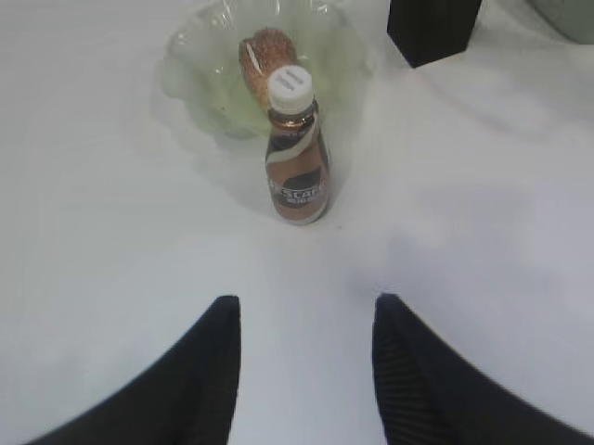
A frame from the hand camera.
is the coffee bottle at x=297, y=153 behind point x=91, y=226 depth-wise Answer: no
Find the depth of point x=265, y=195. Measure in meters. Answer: about 0.459 meters
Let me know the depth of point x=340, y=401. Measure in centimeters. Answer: about 36.0 centimeters
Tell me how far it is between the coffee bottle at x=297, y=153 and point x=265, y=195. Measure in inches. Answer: about 4.6 inches
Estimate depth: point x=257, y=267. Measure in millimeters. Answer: about 421 millimeters
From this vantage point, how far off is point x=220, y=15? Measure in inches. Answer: about 20.6 inches
